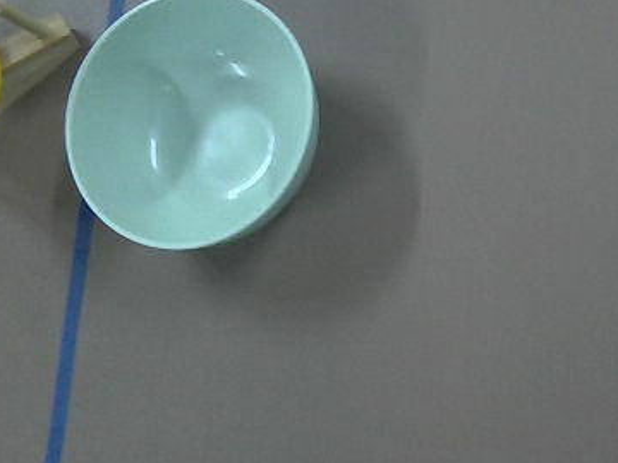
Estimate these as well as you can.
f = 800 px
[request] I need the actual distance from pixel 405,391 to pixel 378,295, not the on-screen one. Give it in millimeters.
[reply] 51 millimeters
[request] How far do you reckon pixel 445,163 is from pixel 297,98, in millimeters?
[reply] 85 millimeters
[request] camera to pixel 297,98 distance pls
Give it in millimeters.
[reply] 417 millimeters
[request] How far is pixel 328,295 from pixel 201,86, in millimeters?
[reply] 141 millimeters
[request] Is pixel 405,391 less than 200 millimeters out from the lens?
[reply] no
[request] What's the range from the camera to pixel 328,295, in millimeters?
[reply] 427 millimeters
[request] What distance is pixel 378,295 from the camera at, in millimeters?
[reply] 418 millimeters
